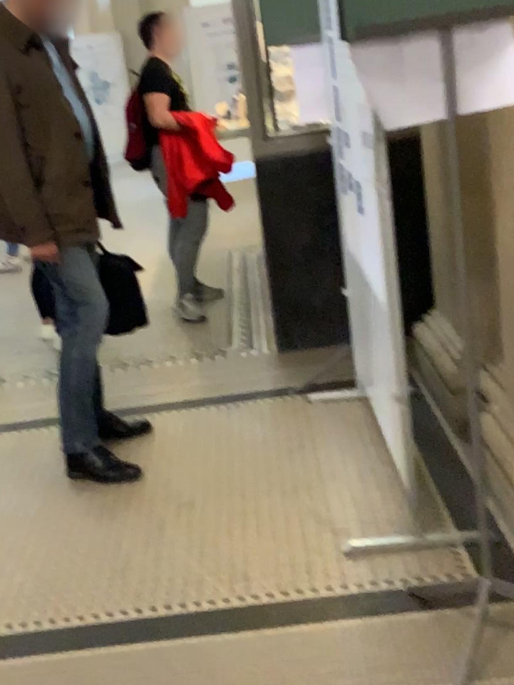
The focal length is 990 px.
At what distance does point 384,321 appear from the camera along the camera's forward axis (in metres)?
3.18

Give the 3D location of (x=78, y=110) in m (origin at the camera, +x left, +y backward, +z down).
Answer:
(0.65, -3.56, -0.84)

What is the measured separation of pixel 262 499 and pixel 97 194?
132cm

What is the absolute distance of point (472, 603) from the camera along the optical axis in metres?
2.50

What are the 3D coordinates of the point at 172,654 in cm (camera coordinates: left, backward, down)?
(21, -251, 78)

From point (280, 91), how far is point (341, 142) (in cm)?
143

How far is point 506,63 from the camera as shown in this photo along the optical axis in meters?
2.13

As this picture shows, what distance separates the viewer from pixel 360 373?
11.0 ft

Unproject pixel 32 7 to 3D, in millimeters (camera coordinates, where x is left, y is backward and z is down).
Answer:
(777, -3363, -1160)

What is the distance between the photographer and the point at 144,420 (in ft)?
13.6

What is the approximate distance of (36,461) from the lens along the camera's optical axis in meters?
3.88

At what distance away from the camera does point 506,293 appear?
2.93m

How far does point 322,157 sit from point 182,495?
1.77 meters

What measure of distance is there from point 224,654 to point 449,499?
38.4 inches

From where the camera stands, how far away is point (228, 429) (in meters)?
3.97

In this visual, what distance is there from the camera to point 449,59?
2077 millimetres
